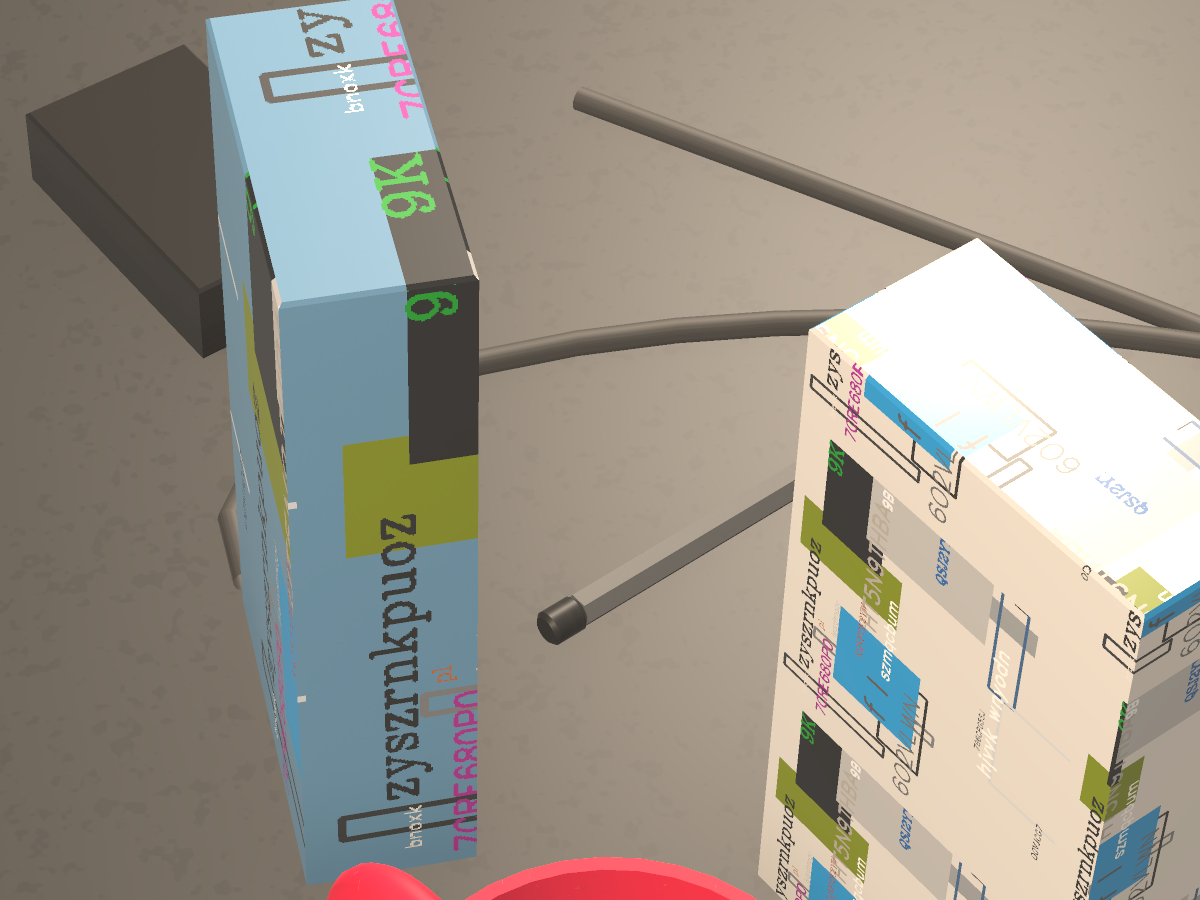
<question>Check whether the distance from the camera to the box at (351, 429) is below 0.37 m. Write 1 for yes and 0 for no.</question>
<answer>0</answer>
<question>From this vantage point, how far off is the surface at (608, 278)? A rough figure will do. Reply in plain English.</question>
<answer>In camera coordinates, the surface at (608, 278) has a depth of 0.93 m.</answer>
<question>So which is further, the surface at (259, 245) or the pencil at (666, 558)? Reply in plain English.</question>
<answer>Measured from the camera, the farther of the surface at (259, 245) and the pencil at (666, 558) is the pencil at (666, 558).</answer>
<question>At what distance from the camera does the surface at (441, 603) appear? A rough figure will do. Reply in plain English.</question>
<answer>Relative to the camera, the surface at (441, 603) sits at a depth of 0.74 m.</answer>
<question>Estimate how far from the lens the surface at (83, 209) is. A rough figure will do. Reply in plain English.</question>
<answer>The estimated depth of the surface at (83, 209) from the camera is 0.93 m.</answer>
